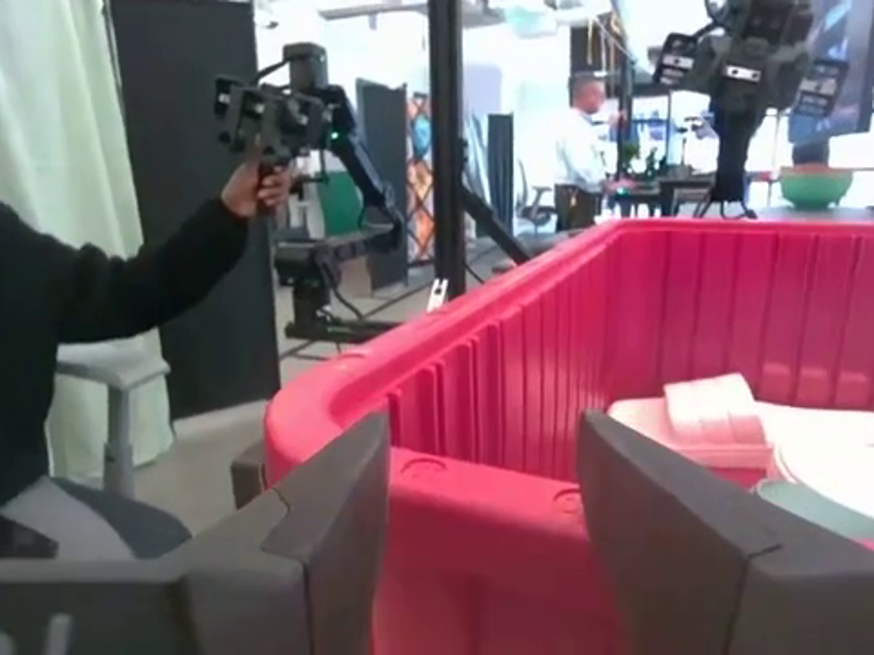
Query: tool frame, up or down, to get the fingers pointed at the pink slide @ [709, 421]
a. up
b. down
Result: b
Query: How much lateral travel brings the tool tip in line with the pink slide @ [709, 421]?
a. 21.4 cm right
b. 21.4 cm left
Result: a
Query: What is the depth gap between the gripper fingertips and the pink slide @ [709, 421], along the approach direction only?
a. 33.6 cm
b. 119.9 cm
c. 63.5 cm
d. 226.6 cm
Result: a
